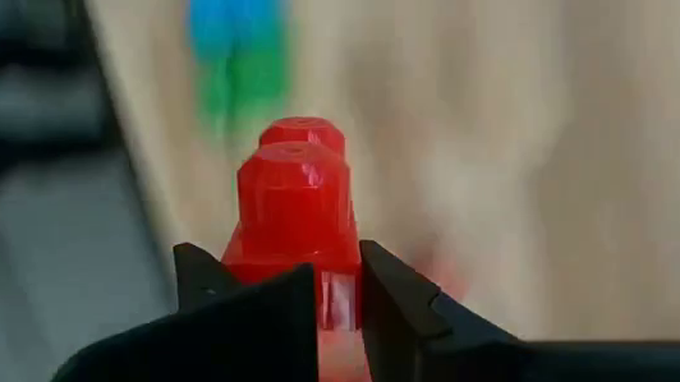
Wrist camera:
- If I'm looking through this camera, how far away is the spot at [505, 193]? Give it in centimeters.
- The camera is 28 cm from the spot at [505, 193].
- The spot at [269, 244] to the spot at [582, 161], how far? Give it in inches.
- Just about 10 in.
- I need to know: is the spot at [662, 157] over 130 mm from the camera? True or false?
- true
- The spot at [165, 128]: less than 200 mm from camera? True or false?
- false
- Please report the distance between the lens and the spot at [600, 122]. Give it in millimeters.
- The depth is 260 mm.
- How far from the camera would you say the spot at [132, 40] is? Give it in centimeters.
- 32 cm.
